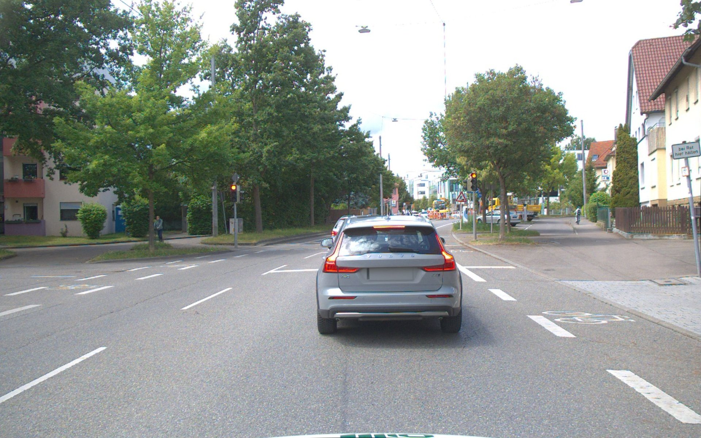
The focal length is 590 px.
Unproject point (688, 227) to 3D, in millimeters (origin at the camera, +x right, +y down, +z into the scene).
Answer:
(13908, 481, 24650)

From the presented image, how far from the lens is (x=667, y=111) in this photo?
109ft

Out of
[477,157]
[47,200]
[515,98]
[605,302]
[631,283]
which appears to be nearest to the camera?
[605,302]

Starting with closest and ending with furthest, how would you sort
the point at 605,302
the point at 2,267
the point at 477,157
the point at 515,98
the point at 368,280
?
the point at 368,280 → the point at 605,302 → the point at 2,267 → the point at 515,98 → the point at 477,157

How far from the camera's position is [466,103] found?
80.9 ft

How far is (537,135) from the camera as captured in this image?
938 inches

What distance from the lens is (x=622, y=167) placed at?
41.3 metres

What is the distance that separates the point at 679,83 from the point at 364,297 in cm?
2877

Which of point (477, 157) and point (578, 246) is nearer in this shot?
point (578, 246)

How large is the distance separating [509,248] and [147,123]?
15.3 metres

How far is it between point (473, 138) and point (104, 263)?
15.6 m

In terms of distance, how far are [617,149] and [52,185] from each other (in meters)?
39.8

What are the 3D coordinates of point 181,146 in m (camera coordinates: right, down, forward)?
(-7.50, -2.83, 25.31)

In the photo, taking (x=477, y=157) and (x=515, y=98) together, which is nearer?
(x=515, y=98)

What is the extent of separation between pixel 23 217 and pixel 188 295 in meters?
34.9

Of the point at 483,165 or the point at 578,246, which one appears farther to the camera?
the point at 483,165

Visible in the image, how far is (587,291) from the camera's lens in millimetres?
11502

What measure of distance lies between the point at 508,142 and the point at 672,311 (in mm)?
15093

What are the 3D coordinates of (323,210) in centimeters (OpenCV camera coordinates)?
(-353, -53, 6360)

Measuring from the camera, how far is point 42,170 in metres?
41.6

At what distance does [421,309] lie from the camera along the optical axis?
6781 mm

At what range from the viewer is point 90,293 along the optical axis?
1350cm

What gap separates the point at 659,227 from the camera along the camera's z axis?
25439mm
